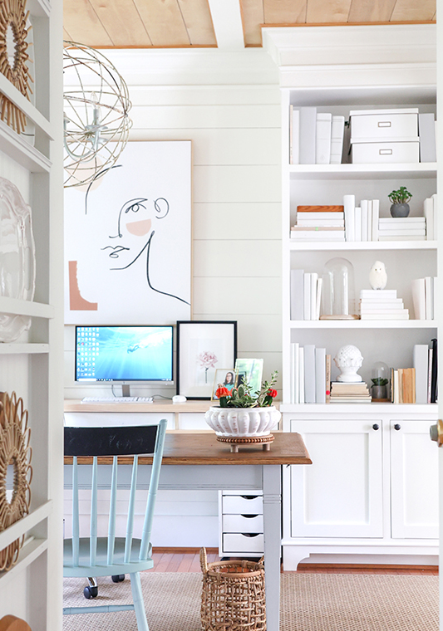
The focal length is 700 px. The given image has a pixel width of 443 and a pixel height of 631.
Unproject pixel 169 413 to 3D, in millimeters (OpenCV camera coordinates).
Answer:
(-273, 523, 3697)

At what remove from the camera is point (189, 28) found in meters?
3.84

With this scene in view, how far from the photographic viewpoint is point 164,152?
4.14 metres

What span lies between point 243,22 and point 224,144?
0.69 meters

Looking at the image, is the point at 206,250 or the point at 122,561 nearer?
the point at 122,561

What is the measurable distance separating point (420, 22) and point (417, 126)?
515 millimetres

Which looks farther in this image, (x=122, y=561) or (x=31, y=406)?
(x=122, y=561)

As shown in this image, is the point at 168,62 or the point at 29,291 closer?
the point at 29,291

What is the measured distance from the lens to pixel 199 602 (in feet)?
10.1

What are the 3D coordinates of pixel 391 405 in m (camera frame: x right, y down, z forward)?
(0.88, 0.46, 3.61)

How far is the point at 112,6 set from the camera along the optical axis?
11.6 feet

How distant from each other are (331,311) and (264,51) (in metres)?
1.55

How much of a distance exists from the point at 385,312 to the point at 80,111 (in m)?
2.18

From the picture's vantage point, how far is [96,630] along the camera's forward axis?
277cm

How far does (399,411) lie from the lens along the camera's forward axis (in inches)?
142

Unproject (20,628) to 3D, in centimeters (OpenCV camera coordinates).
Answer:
(-39, 61, 134)

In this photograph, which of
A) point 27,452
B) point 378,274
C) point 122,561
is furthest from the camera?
point 378,274

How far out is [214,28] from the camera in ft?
12.5

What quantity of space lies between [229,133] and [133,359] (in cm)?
145

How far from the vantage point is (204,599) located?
268cm

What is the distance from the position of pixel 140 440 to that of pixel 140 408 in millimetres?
1492

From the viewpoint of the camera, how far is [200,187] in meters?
4.19

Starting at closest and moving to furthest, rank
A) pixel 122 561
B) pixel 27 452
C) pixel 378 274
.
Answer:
pixel 27 452, pixel 122 561, pixel 378 274
